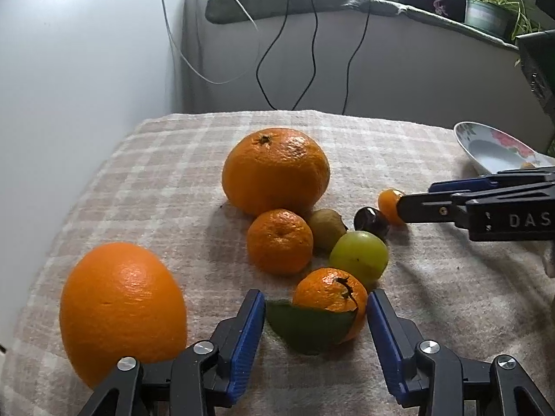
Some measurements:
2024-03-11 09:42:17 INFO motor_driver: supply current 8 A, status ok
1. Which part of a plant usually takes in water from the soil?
The roots
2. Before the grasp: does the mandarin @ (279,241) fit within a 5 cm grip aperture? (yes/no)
Yes
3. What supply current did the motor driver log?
The motor driver logged a supply current of 8 A.
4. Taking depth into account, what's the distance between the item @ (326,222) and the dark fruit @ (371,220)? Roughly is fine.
~3 cm
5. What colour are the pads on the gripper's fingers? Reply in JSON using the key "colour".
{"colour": "blue"}
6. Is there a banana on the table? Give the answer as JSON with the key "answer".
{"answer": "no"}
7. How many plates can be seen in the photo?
There is one plate.
